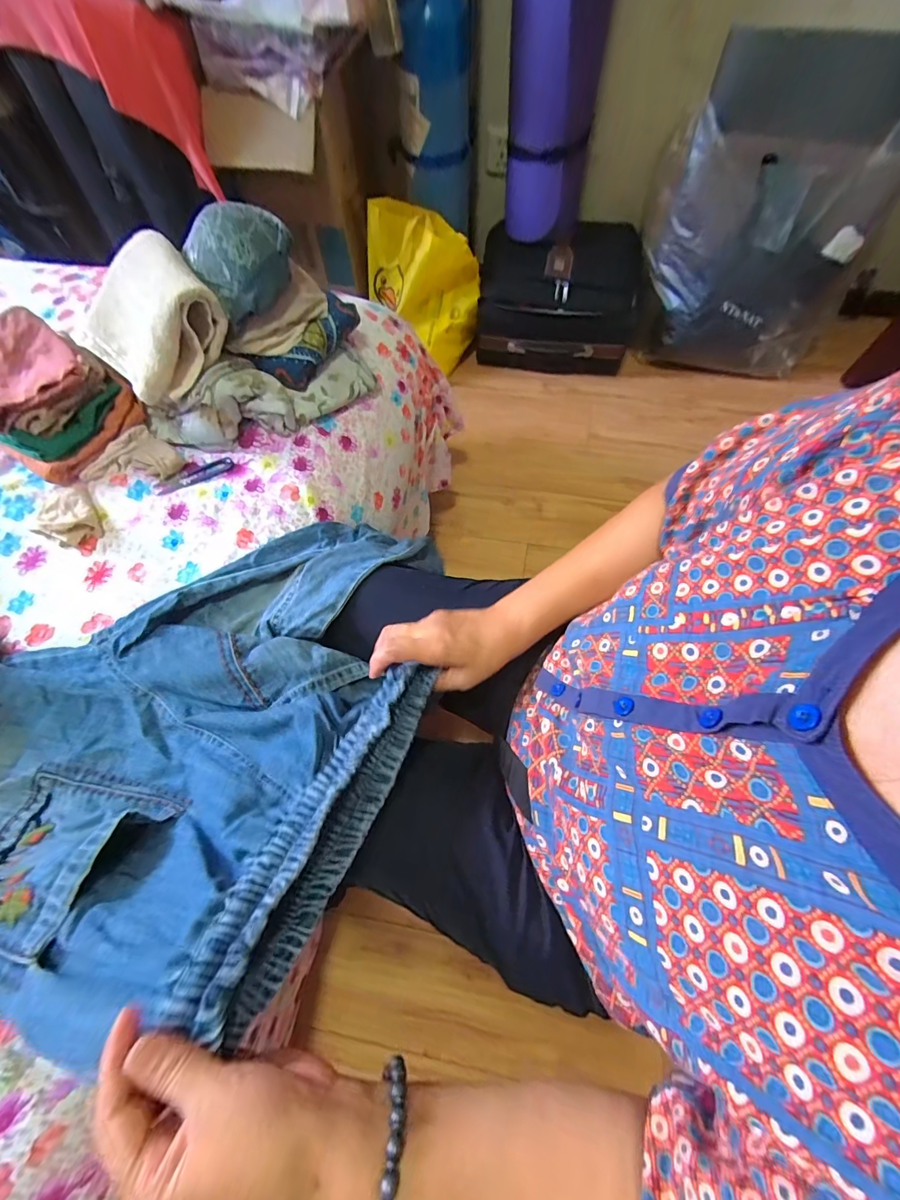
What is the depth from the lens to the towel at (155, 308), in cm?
54.5
